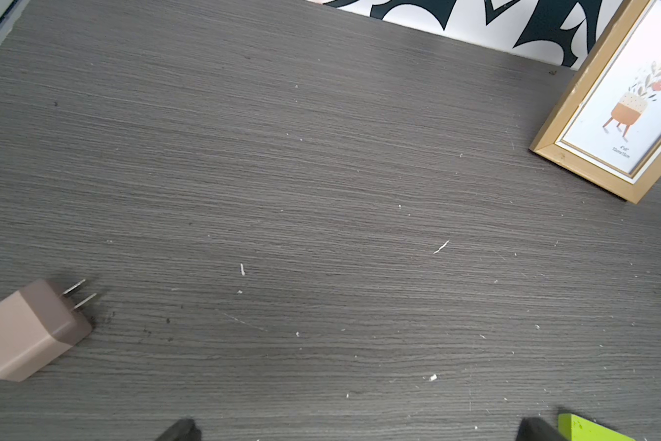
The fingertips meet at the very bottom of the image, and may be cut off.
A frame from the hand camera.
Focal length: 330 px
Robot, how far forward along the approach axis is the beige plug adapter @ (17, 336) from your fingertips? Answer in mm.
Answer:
92 millimetres.
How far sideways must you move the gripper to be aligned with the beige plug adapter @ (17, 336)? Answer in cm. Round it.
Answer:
Left: 20 centimetres.
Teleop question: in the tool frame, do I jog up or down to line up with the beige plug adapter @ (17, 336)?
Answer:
Down.
